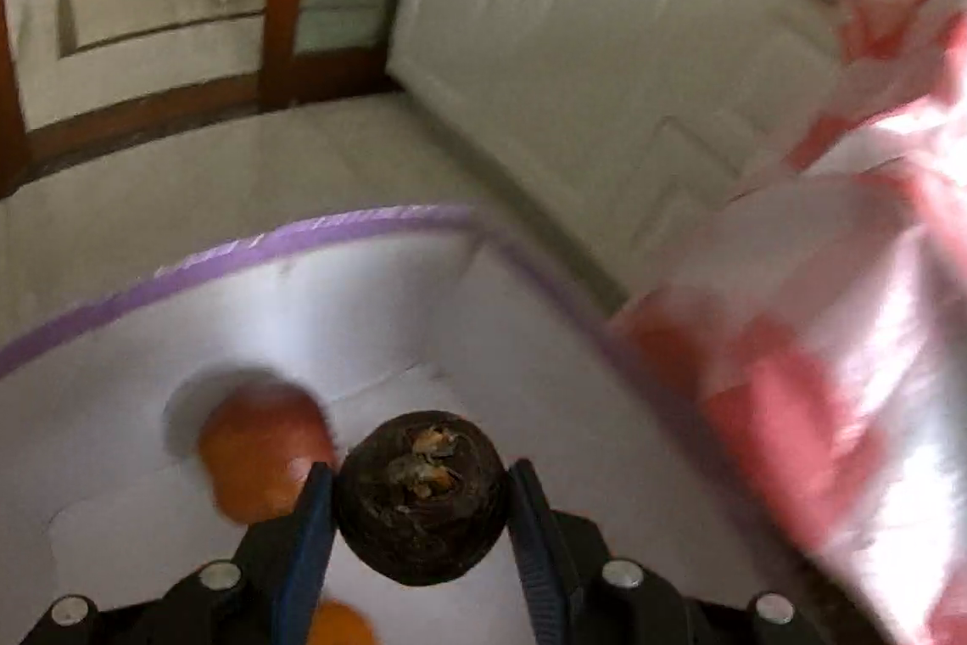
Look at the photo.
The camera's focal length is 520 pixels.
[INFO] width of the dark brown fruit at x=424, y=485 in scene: 4 centimeters
